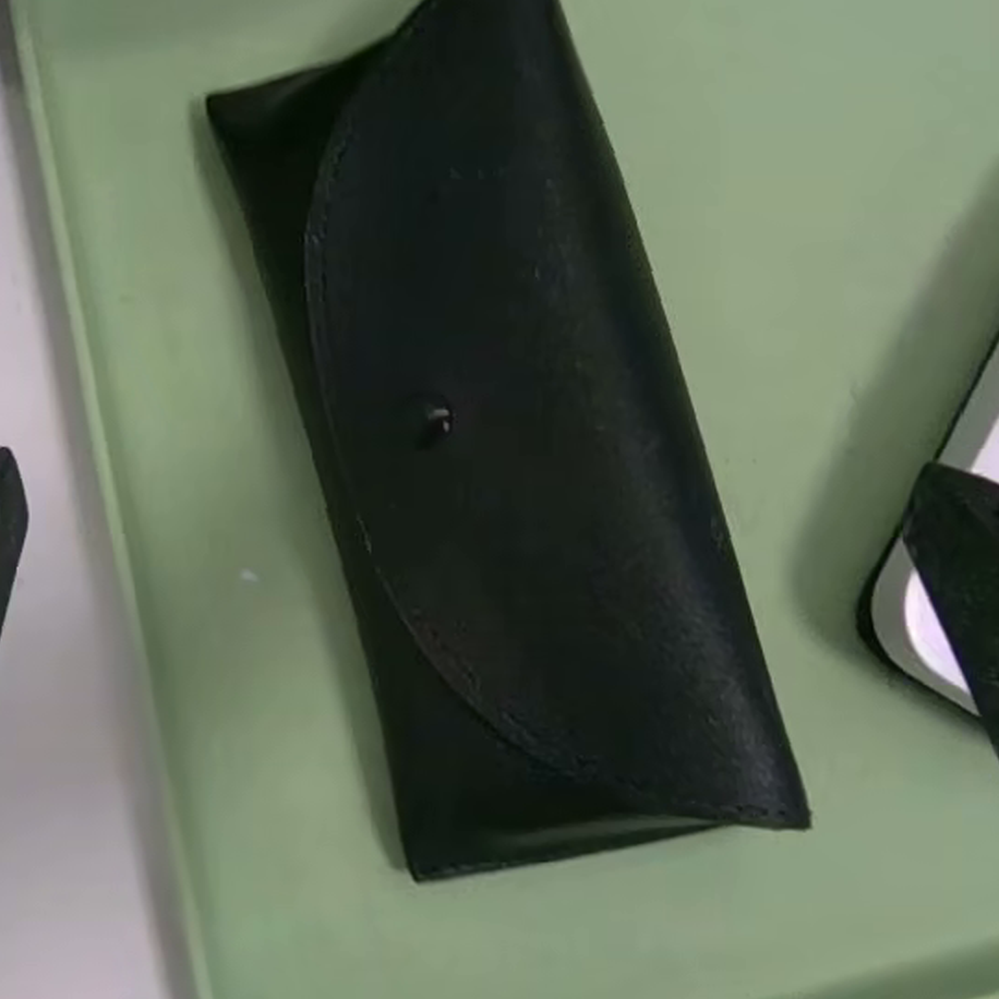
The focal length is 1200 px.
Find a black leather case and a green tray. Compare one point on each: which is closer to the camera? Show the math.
Black leather case: pixel (580, 719), depth ~ 20.4 cm
Green tray: pixel (883, 36), depth ~ 26.7 cm
Comparison: 20.4 < 26.7
Closer to the camera: black leather case
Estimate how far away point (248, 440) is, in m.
0.239
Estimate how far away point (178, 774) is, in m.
0.227
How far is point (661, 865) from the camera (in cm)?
23.5
